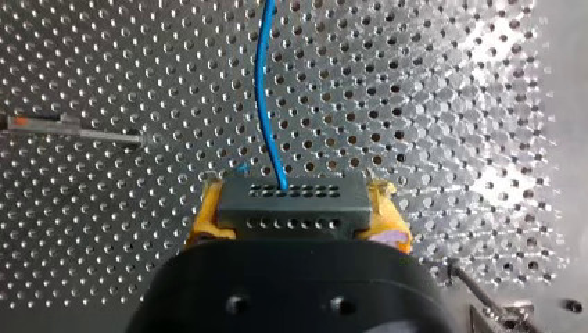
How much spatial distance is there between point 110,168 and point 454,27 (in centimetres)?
33.5

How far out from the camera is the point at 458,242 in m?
0.356

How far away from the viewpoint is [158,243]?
15.47 inches

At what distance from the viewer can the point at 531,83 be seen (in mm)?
344

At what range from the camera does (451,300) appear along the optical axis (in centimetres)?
35.7

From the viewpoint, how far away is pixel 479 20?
1.142 ft

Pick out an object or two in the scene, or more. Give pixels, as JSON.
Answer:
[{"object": "connector", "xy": [291, 199]}, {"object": "blue cable", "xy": [261, 89]}]

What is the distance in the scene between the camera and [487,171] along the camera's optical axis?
0.351 meters

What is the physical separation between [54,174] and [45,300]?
12.6 cm

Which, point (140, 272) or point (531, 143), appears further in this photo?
point (140, 272)

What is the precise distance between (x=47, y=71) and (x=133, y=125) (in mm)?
101

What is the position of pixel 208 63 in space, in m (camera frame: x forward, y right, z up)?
(0.380, -0.077, 0.099)

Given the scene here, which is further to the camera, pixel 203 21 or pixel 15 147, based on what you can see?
pixel 15 147

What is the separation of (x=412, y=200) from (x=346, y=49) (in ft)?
0.475

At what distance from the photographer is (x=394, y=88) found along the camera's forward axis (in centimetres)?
36.2

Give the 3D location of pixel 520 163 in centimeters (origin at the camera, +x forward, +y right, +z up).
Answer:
(34.7, 19.0, 0.7)

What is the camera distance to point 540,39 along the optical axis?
0.342 metres
